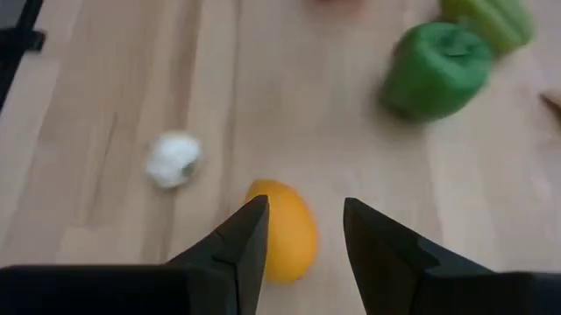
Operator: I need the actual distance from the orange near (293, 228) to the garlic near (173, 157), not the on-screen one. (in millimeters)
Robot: Best guess: 109 millimeters.
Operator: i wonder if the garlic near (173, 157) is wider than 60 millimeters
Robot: no
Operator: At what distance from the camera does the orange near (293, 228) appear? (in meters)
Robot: 0.197 meters or so.
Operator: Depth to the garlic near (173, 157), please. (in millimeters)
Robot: About 225 millimeters.
